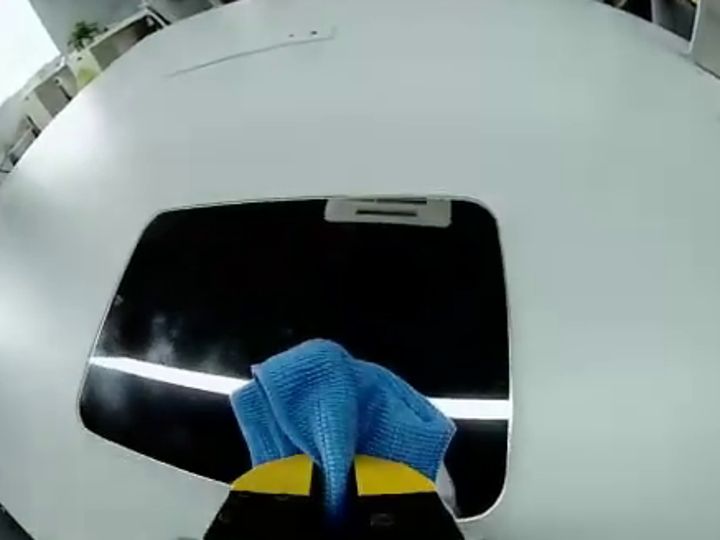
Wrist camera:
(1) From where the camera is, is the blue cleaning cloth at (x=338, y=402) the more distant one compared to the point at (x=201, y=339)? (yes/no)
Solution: No
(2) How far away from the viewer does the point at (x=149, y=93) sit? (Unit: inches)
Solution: 16.1 in.
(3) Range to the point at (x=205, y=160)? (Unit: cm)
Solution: Close to 25.7 cm.
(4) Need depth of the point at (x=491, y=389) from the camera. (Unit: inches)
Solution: Its depth is about 5.1 in.
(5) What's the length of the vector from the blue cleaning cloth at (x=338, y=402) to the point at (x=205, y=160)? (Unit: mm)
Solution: Close to 240 mm.
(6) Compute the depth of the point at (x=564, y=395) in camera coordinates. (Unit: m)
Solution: About 0.128 m.
